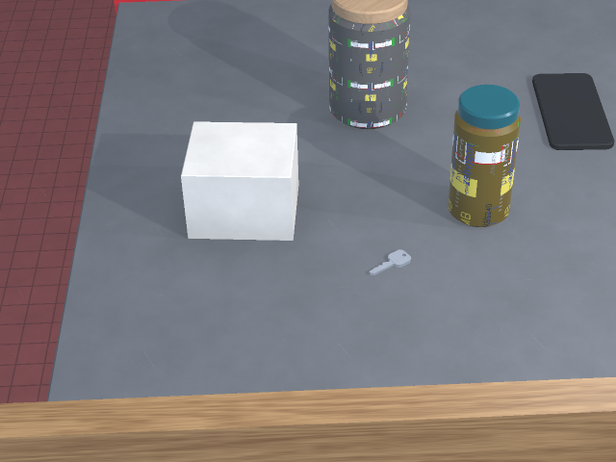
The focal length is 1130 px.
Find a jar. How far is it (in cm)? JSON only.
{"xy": [483, 155], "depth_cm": 105.7}
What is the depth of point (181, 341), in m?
1.010
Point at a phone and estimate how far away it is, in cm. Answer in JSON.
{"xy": [572, 112], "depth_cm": 125.6}
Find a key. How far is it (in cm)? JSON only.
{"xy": [394, 260], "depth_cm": 108.1}
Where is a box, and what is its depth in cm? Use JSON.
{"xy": [241, 181], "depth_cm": 106.6}
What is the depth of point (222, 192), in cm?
107.6
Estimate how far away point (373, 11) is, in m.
1.159
